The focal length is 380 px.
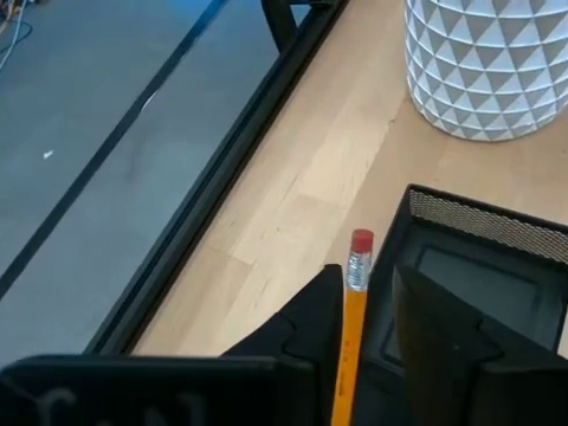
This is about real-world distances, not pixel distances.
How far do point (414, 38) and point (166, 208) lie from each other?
3.351ft

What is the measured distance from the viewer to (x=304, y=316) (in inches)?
2.83

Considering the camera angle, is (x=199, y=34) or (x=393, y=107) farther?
(x=199, y=34)

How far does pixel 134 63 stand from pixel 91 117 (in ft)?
0.920

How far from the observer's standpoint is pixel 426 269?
24.1 centimetres

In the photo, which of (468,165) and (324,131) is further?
(324,131)

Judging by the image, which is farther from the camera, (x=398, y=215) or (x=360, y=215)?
(x=360, y=215)

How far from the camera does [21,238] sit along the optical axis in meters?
1.325

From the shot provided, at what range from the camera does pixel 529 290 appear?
0.216 m

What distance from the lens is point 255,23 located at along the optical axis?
1482mm

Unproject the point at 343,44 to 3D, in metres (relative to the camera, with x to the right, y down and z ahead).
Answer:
(0.057, -0.159, 0.358)

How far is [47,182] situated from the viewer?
1406 millimetres

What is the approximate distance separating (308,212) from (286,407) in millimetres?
254

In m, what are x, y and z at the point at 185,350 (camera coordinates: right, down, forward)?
(-0.067, 0.094, 0.268)

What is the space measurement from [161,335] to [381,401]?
158 millimetres

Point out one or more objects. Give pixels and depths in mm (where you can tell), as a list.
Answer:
- orange pencil (353,326)
- white plant pot (497,59): 205 mm

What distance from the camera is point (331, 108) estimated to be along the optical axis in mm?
327

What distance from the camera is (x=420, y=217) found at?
246 mm
